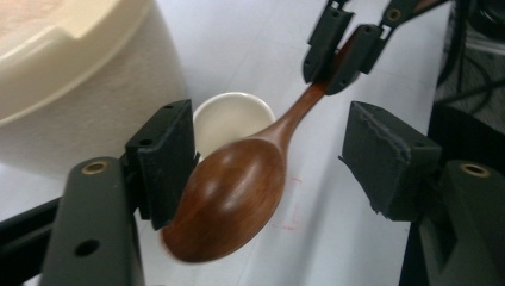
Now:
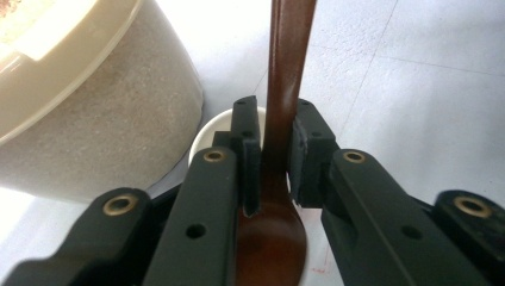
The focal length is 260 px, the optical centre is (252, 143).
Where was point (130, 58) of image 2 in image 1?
[138, 43]
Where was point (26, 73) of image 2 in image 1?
[66, 49]
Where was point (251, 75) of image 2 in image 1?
[227, 66]
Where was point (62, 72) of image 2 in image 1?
[93, 50]
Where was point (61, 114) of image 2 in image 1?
[79, 89]
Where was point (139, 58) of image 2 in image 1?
[145, 43]
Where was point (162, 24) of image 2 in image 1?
[159, 13]
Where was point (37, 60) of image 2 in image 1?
[77, 37]
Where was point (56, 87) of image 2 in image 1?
[87, 63]
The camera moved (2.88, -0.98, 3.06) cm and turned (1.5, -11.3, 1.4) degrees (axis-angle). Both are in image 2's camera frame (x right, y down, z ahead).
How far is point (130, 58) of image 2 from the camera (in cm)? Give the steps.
Match in image 1: (138, 43)
Lens distortion: small
Without the rotation = (138, 43) rotated by (-1.5, 11.3, -1.4) degrees = (194, 59)
Disparity in x = 194 - 130 = 64 px
Pixels from centre = 194 - 252 = -58 px
Depth = (focal length * move right - pixels from centre * move ahead) / disparity = (260 * 2.88 - (-58) * 3.06) / 64 = (748.8 - (-177.48)) / 64 = 926.28 / 64 = 14.5 cm
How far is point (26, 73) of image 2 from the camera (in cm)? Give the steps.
Match in image 1: (66, 49)
Lens distortion: small
Without the rotation = (66, 49) rotated by (-1.5, 11.3, -1.4) degrees = (134, 70)
Disparity in x = 134 - 26 = 108 px
Pixels from centre = 134 - 252 = -118 px
Depth = (focal length * move right - pixels from centre * move ahead) / disparity = (260 * 2.88 - (-118) * 3.06) / 108 = (748.8 - (-361.08)) / 108 = 1109.88 / 108 = 10.3 cm
